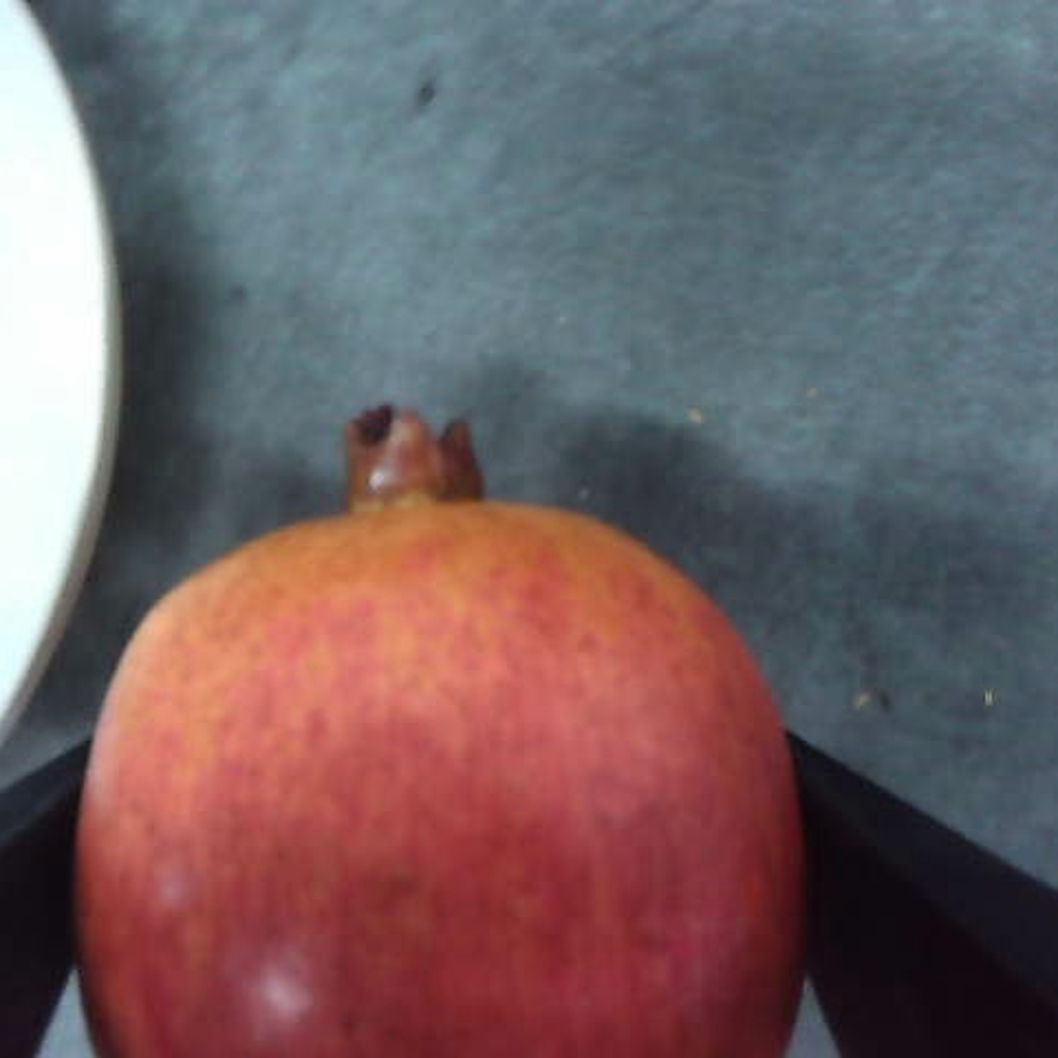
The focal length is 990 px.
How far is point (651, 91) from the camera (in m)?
0.151
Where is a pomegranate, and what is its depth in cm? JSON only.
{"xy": [441, 787], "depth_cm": 7.5}
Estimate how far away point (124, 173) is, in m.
0.166
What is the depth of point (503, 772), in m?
0.075
